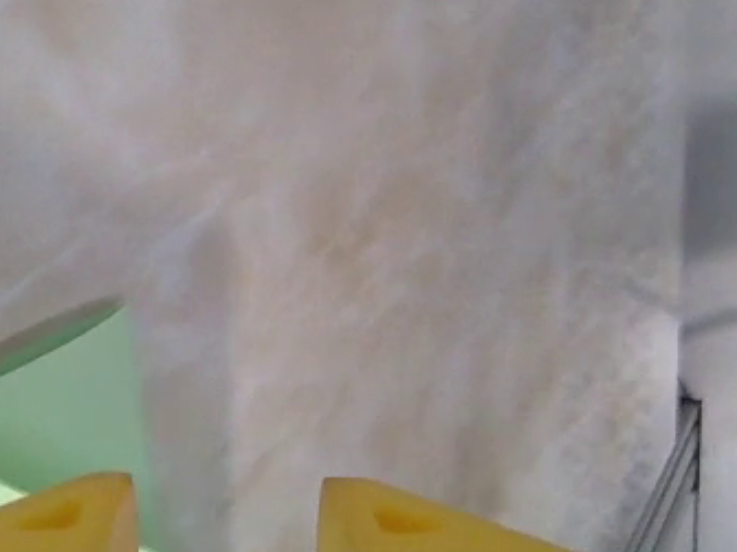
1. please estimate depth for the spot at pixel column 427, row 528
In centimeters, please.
8
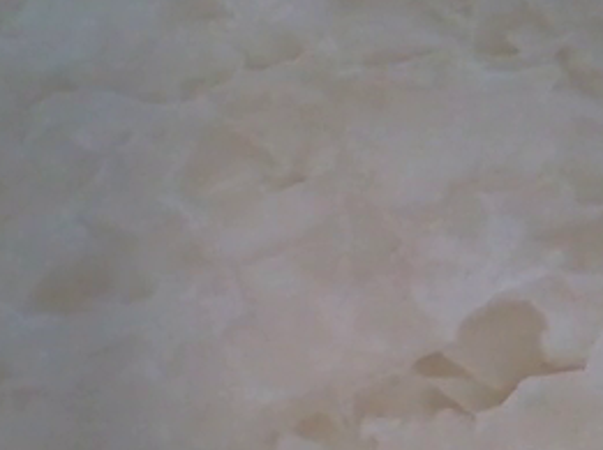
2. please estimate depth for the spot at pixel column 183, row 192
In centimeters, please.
26
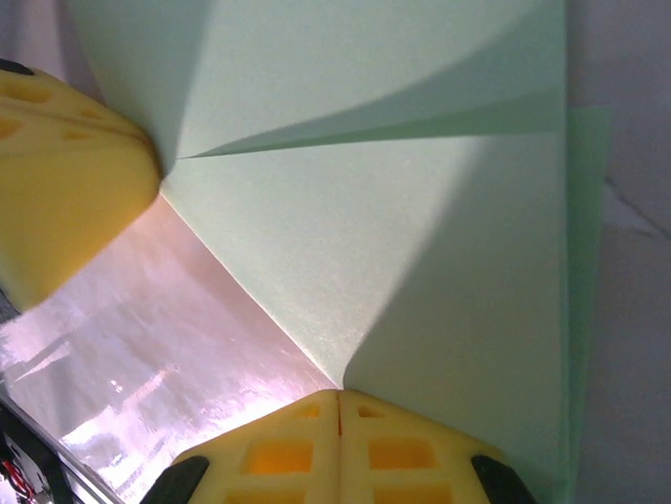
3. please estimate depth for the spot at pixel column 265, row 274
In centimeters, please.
9
